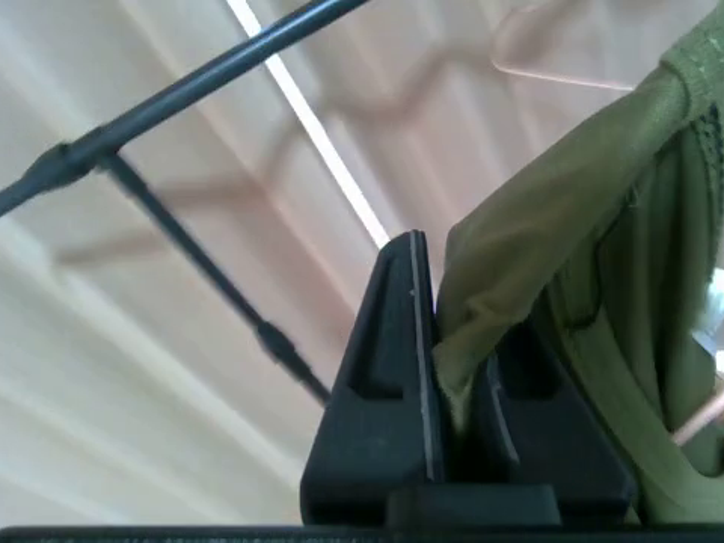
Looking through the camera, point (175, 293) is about 0.795 metres away.
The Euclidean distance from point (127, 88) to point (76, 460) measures 0.737 metres.
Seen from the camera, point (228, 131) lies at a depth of 0.677 metres.
